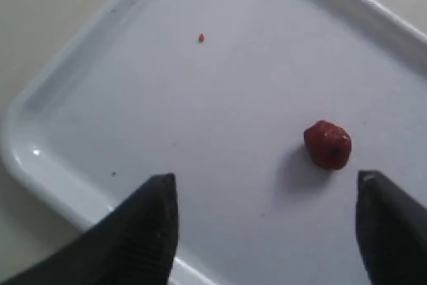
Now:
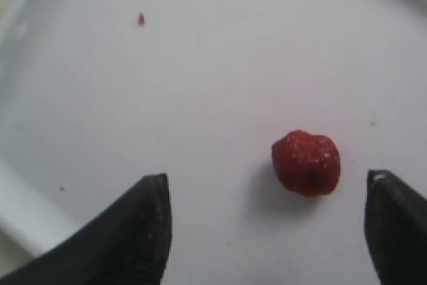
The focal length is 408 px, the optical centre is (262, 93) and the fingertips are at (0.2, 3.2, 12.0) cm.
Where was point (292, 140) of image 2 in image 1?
[319, 126]
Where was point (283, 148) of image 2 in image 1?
[313, 133]
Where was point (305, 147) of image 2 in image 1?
[330, 131]
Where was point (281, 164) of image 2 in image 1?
[311, 145]
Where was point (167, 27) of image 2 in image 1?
[221, 45]
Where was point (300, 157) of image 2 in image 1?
[326, 138]
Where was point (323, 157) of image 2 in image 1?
[342, 139]
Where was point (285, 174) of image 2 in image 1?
[314, 152]
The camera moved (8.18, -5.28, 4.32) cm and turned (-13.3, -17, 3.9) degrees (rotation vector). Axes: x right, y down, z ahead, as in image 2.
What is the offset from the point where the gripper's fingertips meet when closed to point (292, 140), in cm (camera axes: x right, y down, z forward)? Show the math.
Same point in image 1: (319, 126)
Lens distortion: small
Without the rotation = (319, 126) rotated by (13.3, 17, -3.9) degrees = (453, 20)
Disparity in x = 453 - 292 = 161 px
Pixels from centre = 453 - 262 = 191 px
Depth = (focal length × move right - pixels from centre × move ahead) / disparity = (408 × 8.18 - 191 × 4.32) / 161 = (3337.44 - 825.12) / 161 = 2512.32 / 161 = 15.6 cm
Right of the camera = (x - centre x) × depth / focal length = (292 - 262) × 15.6 / 408 = 1.1 cm
Down from the camera = (y - centre y) × depth / focal length = (140 - 93) × 15.6 / 408 = 1.8 cm
Offset = (right, down, depth) - fingertips = (1.1, 1.8, 15.6) - (0.2, 3.2, 12.0) = (0.9, -1.4, 3.6) cm
Between the fingers? no
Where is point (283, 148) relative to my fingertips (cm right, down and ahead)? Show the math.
Same point in image 1: (313, 133)
Lens distortion: small
Without the rotation = (313, 133) rotated by (13.3, 17, -3.9) degrees = (445, 28)
Disparity in x = 445 - 283 = 162 px
Pixels from centre = 445 - 262 = 183 px
Depth = (focal length × move right - pixels from centre × move ahead) / disparity = (408 × 8.18 - 183 × 4.32) / 162 = (3337.44 - 790.56) / 162 = 2546.88 / 162 = 15.7 cm
Right of the camera = (x - centre x) × depth / focal length = (283 - 262) × 15.7 / 408 = 0.8 cm
Down from the camera = (y - centre y) × depth / focal length = (148 - 93) × 15.7 / 408 = 2.1 cm
Offset = (right, down, depth) - fingertips = (0.8, 2.1, 15.7) - (0.2, 3.2, 12.0) = (0.6, -1.1, 3.7) cm
Between the fingers? no
